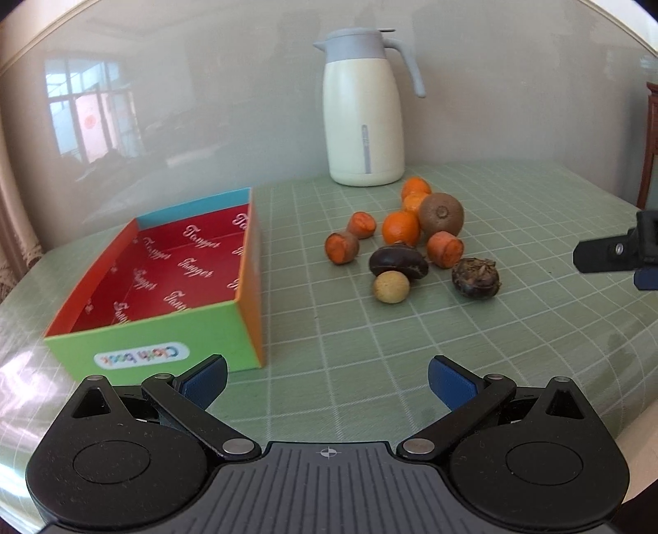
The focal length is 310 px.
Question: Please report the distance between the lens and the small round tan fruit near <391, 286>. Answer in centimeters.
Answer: 22.7cm.

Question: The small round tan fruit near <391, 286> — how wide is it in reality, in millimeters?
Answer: Close to 28mm.

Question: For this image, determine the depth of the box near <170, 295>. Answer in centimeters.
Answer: 28.0cm, roughly.

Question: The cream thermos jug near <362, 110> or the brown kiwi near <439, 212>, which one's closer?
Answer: The brown kiwi is nearer.

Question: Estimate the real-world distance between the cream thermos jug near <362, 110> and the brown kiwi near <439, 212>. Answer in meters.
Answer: 0.242m or so.

